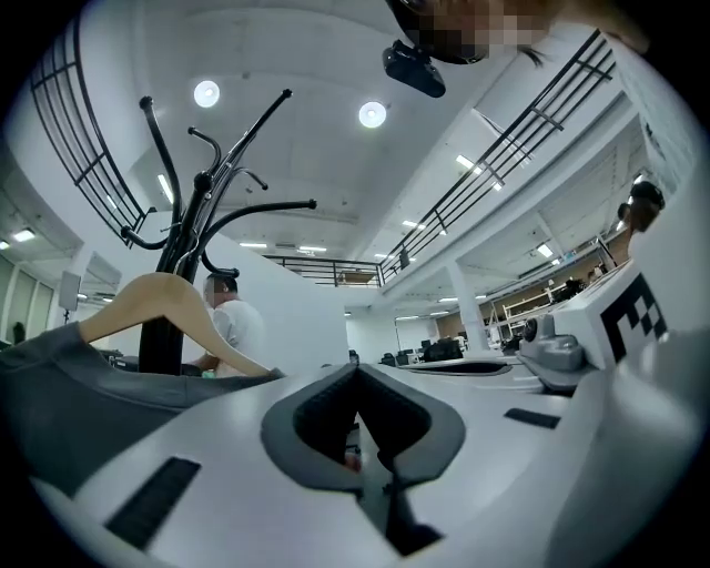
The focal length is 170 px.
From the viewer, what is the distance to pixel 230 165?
260 mm

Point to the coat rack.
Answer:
(183, 222)
